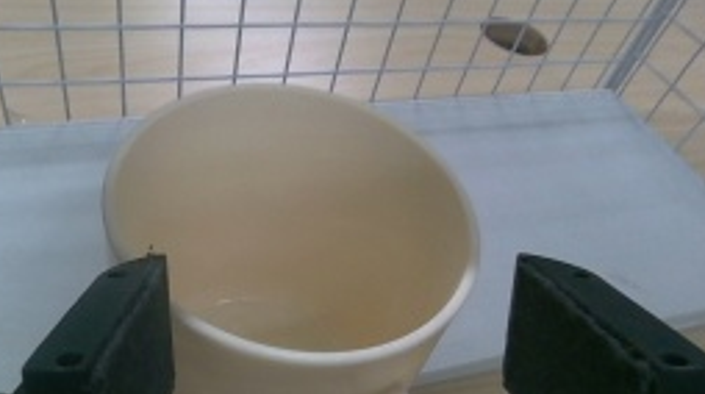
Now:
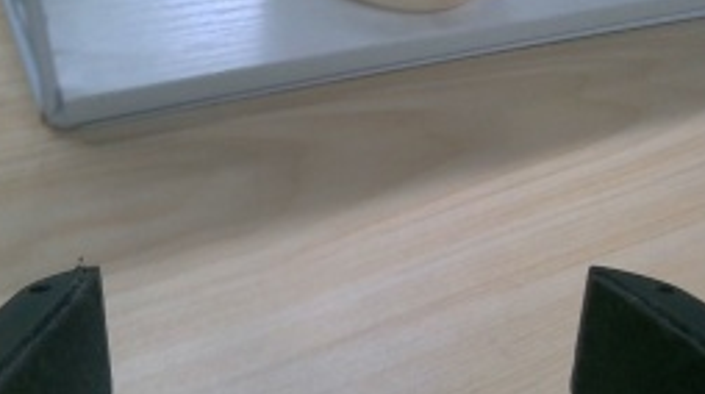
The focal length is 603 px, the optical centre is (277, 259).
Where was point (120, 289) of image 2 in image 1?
out of view
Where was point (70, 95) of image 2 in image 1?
out of view
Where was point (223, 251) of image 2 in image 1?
out of view
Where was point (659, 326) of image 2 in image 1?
on the gripper
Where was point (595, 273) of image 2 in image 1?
on the gripper
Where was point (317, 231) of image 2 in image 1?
out of view
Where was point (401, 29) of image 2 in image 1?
out of view
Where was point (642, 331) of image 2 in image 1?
on the gripper
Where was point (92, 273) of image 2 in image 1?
on the gripper
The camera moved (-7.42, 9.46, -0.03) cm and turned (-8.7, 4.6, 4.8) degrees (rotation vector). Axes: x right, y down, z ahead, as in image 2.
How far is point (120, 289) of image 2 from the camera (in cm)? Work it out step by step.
Same point in image 1: out of view, so can't triangulate
Depth ≈ 15.0 cm
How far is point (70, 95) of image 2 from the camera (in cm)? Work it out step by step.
Same point in image 1: out of view, so can't triangulate
Depth ≈ 15.9 cm
